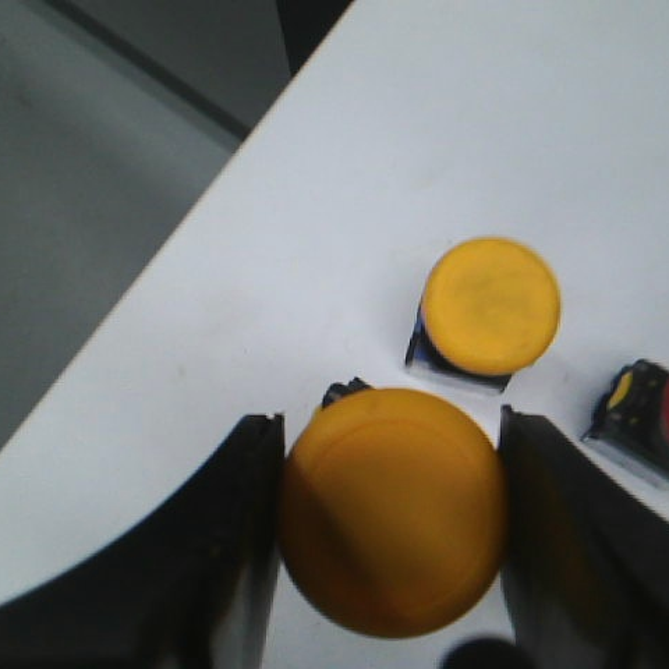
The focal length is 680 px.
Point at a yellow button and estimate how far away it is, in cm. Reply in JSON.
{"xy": [395, 505], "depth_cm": 11.0}
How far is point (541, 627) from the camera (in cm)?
9.9
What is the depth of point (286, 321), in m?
0.259
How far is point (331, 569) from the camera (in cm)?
10.8
